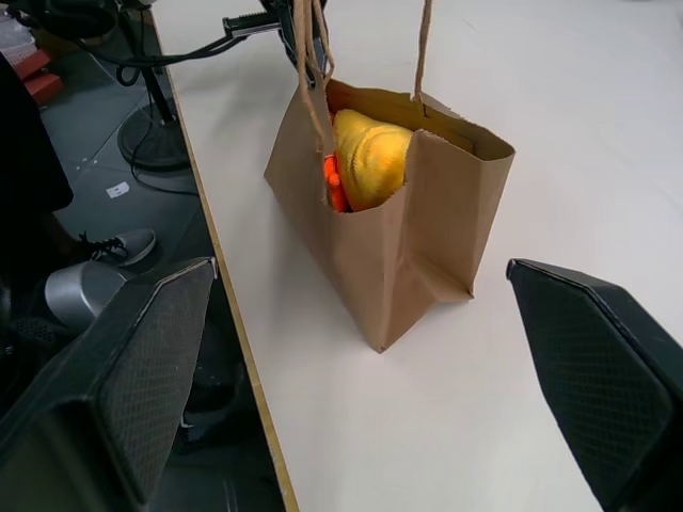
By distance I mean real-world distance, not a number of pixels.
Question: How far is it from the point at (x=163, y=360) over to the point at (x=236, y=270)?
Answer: 24.5 cm

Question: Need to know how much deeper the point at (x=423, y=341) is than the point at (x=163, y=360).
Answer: 20.0 cm

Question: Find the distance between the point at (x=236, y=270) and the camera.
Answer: 31.1 cm

